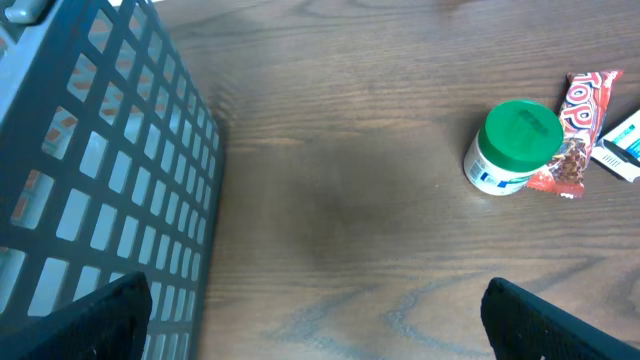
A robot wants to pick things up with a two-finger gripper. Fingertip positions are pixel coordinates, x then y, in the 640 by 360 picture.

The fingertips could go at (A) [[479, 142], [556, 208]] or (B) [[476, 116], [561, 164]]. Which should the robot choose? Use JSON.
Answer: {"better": "B", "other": "finger_hits_object"}

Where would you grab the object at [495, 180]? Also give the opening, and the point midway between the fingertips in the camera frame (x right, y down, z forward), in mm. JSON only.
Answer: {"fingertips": [[471, 123], [554, 171]], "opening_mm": 88, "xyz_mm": [184, -33, 316]}

